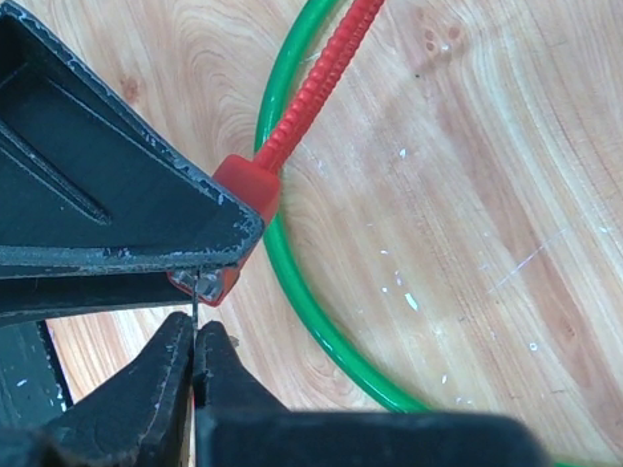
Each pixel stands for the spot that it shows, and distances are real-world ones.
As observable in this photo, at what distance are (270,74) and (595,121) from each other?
14.7 cm

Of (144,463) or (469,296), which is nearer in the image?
(144,463)

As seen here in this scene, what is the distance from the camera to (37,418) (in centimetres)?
33.7

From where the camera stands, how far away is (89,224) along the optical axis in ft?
0.414

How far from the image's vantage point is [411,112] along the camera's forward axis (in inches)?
11.14

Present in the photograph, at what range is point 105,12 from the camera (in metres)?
0.335

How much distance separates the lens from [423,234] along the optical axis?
0.279 meters

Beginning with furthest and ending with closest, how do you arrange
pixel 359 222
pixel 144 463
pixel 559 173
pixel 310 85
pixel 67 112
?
pixel 359 222, pixel 559 173, pixel 310 85, pixel 67 112, pixel 144 463

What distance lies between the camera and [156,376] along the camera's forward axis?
9.8 cm

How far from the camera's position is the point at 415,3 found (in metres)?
0.285

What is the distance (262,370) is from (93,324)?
0.111 m

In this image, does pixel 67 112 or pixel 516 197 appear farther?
pixel 516 197

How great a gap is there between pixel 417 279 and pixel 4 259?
0.661ft

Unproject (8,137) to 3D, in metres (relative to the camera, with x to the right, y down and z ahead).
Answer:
(-0.068, -0.022, 0.120)

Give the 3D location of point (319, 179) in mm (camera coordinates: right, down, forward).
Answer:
(3, -27, 294)

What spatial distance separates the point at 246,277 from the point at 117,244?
17.7cm

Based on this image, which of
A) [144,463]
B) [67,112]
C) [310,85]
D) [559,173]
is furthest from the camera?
[559,173]

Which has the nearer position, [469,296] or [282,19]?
[469,296]

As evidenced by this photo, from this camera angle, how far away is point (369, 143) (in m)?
0.288

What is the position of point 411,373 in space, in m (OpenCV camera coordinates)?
(0.046, 0.066, 0.277)

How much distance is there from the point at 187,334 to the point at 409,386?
6.92 inches

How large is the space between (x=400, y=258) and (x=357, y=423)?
0.820 ft

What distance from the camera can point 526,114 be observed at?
0.269 metres
